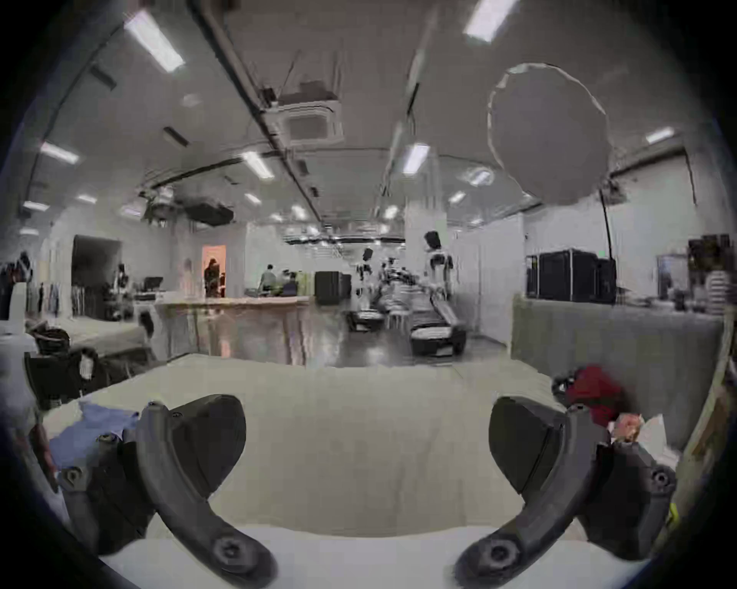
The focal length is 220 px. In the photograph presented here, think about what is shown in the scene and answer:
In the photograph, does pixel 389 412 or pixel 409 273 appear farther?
pixel 409 273

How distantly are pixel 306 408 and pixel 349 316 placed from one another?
326.4 centimetres

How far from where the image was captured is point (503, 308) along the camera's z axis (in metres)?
2.64

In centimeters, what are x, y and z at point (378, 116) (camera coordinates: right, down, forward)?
(23.3, -415.6, 396.8)

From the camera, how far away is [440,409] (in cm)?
65.4

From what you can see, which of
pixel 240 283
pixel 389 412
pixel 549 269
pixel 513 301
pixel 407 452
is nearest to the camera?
pixel 407 452

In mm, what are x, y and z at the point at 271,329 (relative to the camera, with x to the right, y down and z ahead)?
(-2055, 740, 4313)

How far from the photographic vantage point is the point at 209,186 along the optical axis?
596.1 centimetres

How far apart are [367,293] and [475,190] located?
667.8cm

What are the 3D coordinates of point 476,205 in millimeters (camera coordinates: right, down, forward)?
(4318, -3597, 7618)

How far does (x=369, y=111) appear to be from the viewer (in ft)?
12.48

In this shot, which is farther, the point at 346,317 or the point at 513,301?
the point at 346,317

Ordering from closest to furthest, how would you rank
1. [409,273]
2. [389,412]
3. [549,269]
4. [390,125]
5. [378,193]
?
[389,412], [409,273], [549,269], [390,125], [378,193]

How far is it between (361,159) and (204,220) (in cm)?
545.6

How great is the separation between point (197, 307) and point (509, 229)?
3.78m

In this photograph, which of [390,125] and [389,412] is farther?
[390,125]

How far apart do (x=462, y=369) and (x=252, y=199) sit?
9.15m

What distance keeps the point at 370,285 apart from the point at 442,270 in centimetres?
171.6

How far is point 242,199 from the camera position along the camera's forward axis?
23.581 ft

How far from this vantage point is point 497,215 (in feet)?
25.06

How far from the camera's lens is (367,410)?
0.68 meters

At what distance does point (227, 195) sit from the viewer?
6.85m

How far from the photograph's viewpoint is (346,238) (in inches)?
325.24
